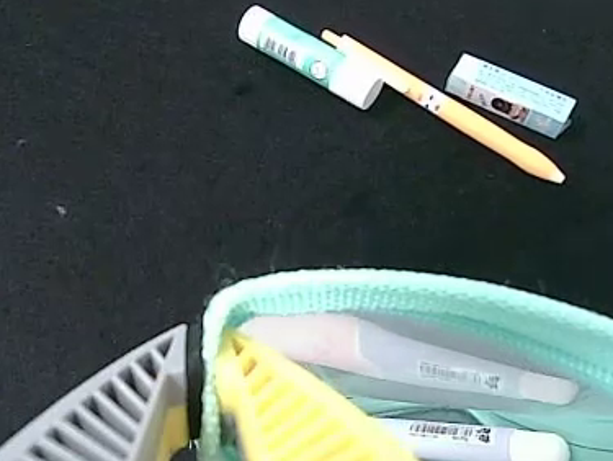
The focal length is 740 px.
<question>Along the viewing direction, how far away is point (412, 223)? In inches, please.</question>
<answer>I'd estimate 12 in.</answer>
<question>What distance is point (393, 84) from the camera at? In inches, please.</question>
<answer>It's roughly 13 in from the lens.</answer>
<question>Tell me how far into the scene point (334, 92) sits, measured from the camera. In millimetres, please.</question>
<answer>I'd estimate 327 mm.</answer>
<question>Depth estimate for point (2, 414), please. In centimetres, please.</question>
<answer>About 28 cm from the camera.</answer>
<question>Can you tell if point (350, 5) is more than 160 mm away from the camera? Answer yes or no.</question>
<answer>yes</answer>
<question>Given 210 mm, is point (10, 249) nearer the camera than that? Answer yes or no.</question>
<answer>no</answer>
